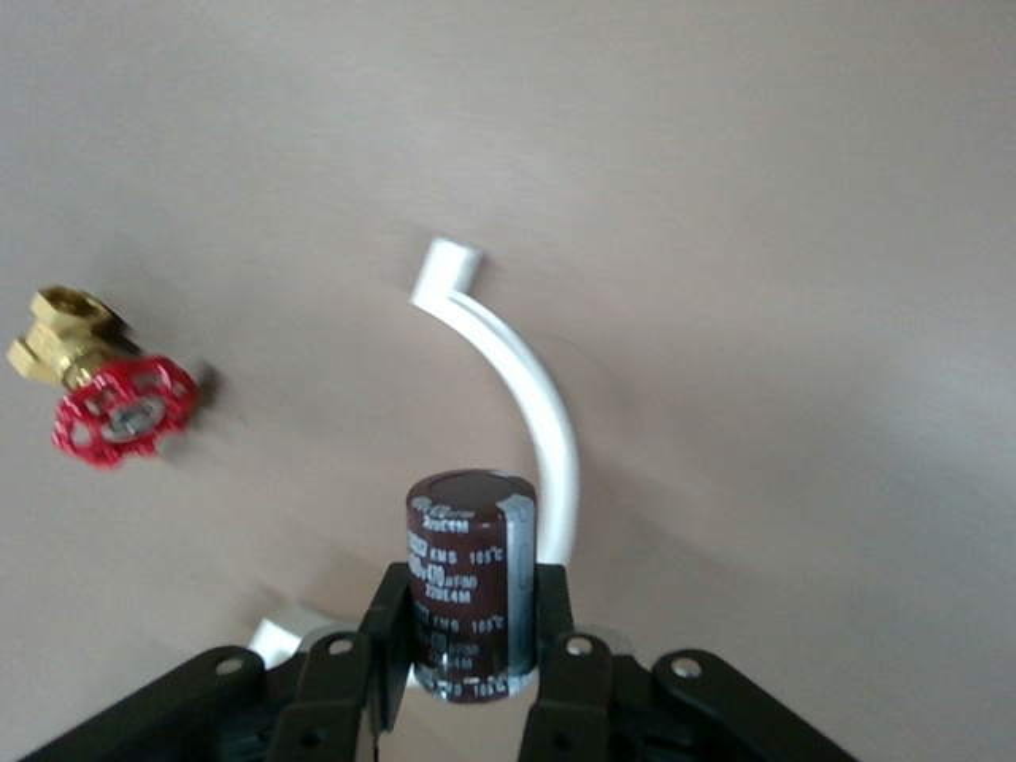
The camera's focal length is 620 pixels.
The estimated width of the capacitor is 1 inch.
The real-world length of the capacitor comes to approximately 2 inches.
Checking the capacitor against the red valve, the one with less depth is the capacitor.
